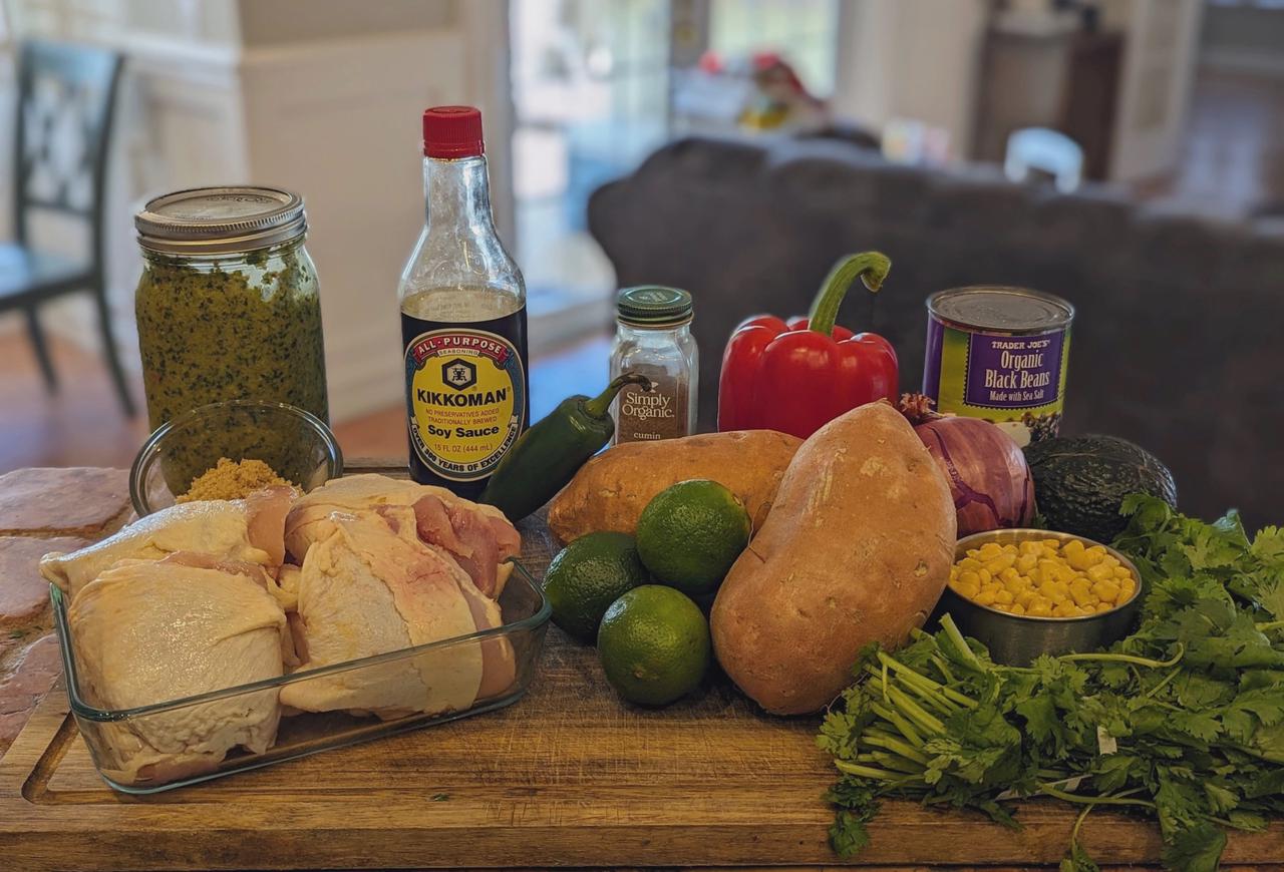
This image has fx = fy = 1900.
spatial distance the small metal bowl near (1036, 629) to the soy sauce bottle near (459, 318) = 33.8 centimeters
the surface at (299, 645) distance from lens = 83.7 centimeters
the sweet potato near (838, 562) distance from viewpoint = 85.0 centimeters
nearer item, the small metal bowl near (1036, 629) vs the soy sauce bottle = the small metal bowl
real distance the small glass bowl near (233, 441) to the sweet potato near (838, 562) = 33.1 centimeters
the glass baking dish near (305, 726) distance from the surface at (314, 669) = 3.1 centimeters
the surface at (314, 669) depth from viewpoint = 82.1 centimeters
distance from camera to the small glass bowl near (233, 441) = 98.3 centimeters
